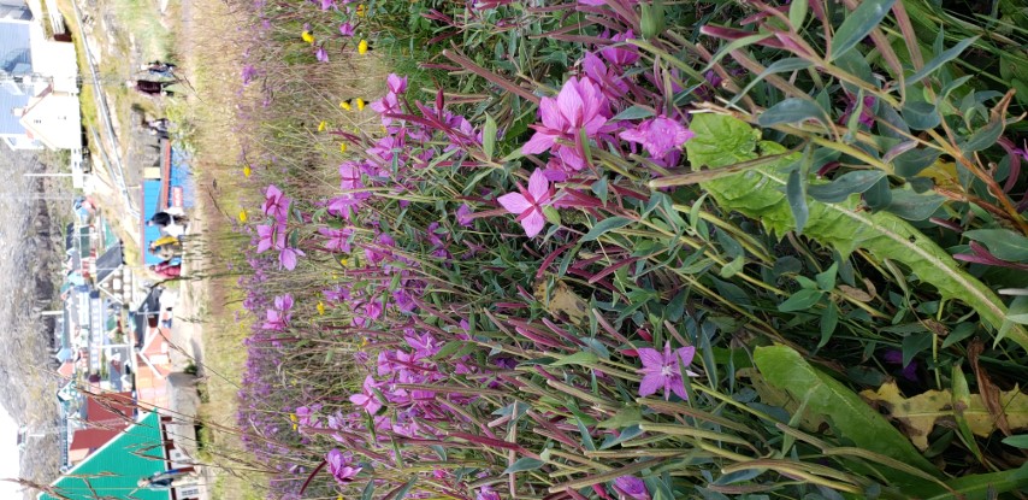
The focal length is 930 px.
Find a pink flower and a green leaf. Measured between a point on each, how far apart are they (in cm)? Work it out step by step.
Pink flower: at (569, 121), depth ≈ 51.6 cm
Green leaf: at (843, 411), depth ≈ 52.0 cm
Gap in the image plane ≈ 22.4 cm
Depth gap = 52.0 − 51.6 = 0.4 cm
Total distance = √(gap in the image plane² + depth gap²) = √(22.4² + 0.4²) = 22.4 cm
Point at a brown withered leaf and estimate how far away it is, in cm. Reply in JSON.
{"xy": [987, 387], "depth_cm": 50.7}
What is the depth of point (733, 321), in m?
0.559
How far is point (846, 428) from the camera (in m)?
0.521
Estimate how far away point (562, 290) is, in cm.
61.0
